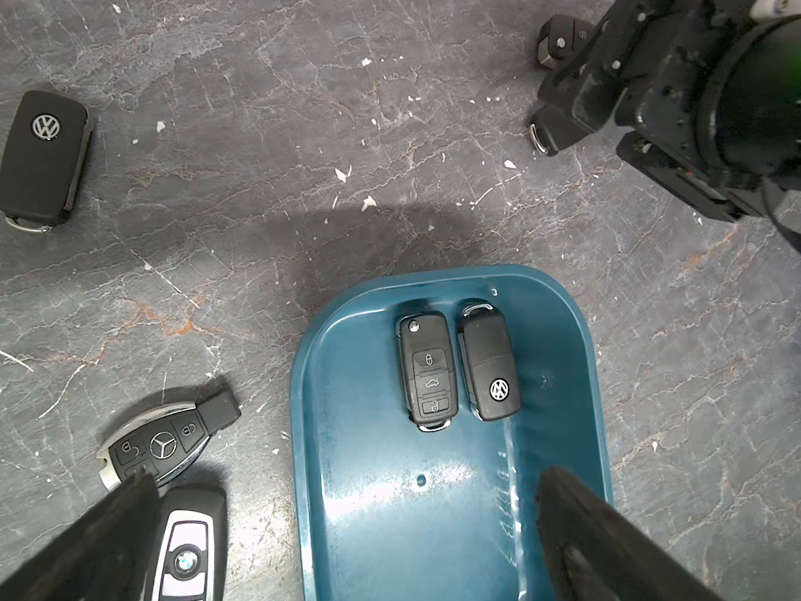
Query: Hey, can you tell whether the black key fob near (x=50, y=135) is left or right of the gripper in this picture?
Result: left
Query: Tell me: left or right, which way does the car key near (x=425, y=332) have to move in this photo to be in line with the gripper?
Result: left
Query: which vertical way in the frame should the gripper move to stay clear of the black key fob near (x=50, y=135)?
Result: down
